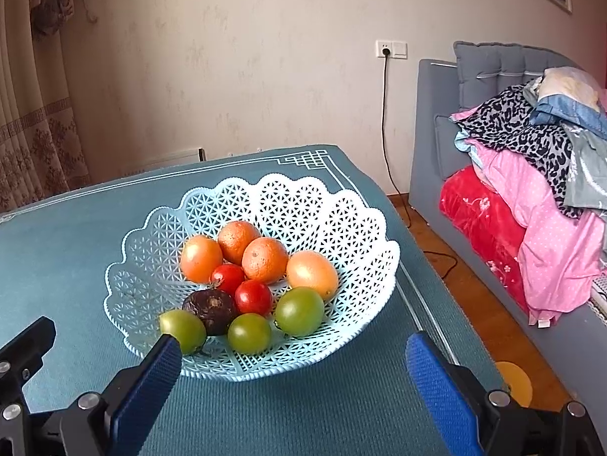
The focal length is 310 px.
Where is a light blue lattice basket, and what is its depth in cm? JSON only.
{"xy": [297, 213], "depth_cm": 29.6}
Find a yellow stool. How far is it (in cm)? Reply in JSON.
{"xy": [519, 384], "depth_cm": 68.4}
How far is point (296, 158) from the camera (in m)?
0.491
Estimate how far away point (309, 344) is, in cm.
19.9
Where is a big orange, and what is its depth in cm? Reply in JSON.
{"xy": [264, 260], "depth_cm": 23.6}
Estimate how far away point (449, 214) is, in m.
1.325
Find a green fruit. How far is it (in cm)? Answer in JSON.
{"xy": [300, 308], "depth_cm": 20.1}
